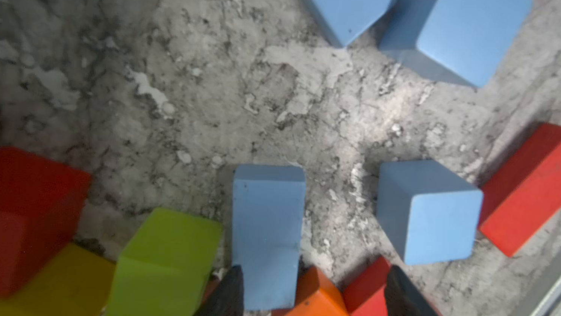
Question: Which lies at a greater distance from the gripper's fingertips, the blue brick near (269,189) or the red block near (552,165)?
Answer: the red block

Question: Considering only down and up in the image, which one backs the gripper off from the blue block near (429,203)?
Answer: down

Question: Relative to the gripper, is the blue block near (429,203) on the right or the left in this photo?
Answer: right

